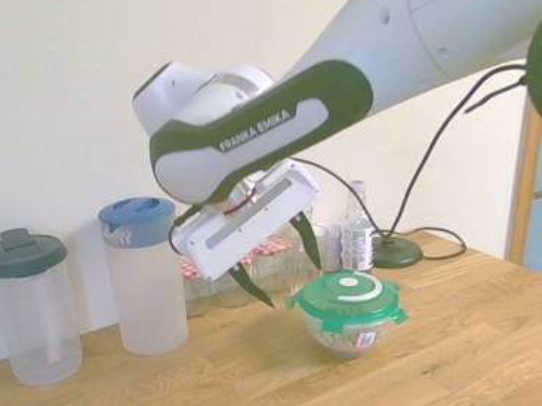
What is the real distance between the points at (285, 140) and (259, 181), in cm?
23.4
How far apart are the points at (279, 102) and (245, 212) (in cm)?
28.7
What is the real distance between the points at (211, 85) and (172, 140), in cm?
9.8
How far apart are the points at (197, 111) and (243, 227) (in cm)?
21.5
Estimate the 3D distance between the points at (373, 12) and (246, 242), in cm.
38.5
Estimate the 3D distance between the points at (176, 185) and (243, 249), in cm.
21.4
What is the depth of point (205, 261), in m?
0.788
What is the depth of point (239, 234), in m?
0.790
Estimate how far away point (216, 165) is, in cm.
57.7
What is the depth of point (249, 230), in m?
0.793
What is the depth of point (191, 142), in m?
0.575
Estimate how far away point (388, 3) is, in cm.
45.6
